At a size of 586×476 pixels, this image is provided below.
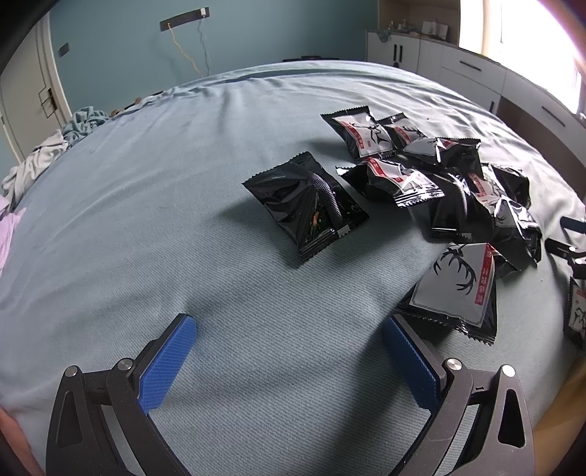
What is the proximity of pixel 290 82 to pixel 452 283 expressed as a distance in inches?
19.80

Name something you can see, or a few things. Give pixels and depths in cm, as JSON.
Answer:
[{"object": "white-faced packet", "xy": [455, 286], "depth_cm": 9.2}, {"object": "light blue bed sheet", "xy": [164, 220], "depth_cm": 15.8}]

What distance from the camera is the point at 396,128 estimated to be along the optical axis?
20.0 centimetres

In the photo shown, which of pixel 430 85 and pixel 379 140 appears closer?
pixel 379 140

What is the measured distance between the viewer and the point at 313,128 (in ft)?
0.777

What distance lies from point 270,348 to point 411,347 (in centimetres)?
6.5

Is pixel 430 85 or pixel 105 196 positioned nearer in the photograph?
pixel 105 196

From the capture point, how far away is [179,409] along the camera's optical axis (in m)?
0.082

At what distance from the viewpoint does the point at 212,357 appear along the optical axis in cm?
9.9

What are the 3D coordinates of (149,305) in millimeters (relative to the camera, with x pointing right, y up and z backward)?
(-86, -34, -116)

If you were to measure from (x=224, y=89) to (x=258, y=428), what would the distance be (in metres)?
0.572

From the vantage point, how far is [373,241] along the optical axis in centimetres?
13.7

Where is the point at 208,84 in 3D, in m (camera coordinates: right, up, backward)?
(-0.230, 0.466, -0.478)

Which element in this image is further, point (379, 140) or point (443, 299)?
point (379, 140)

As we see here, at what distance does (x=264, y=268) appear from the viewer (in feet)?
0.423

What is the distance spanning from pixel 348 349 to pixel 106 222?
0.763 ft

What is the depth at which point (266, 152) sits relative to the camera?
20.5 centimetres

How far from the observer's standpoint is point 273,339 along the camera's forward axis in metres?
0.104
